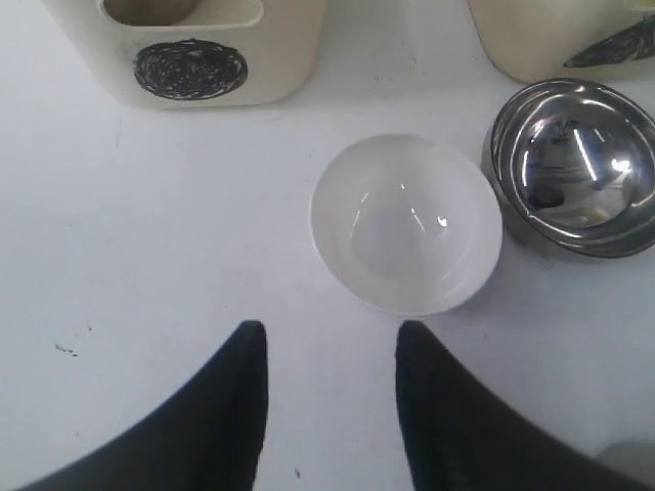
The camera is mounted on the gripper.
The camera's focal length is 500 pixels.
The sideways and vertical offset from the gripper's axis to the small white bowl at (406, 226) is 5.2 cm to the right and 5.0 cm down.
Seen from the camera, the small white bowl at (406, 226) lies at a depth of 34.1 cm.
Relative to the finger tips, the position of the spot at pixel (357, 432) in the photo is lower.
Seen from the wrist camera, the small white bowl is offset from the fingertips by 5.2 cm to the right.
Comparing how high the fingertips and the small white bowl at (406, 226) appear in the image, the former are lower.
